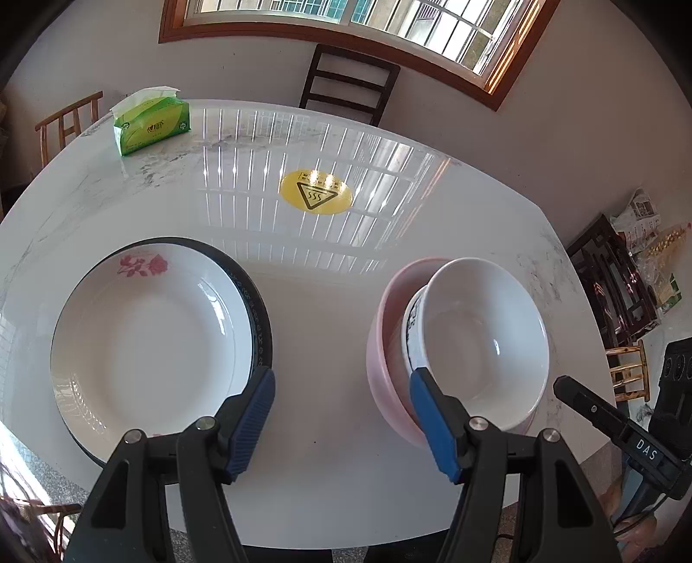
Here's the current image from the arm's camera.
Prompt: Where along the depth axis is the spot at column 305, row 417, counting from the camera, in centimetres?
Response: 18 cm

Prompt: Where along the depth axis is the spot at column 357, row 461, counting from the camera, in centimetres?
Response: 17 cm

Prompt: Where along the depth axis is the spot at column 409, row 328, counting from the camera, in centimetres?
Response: 15 cm

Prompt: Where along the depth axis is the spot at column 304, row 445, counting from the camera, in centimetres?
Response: 17 cm

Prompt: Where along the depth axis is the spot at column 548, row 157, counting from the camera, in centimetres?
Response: 100 cm

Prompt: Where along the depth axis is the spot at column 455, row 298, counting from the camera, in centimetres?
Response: 18 cm

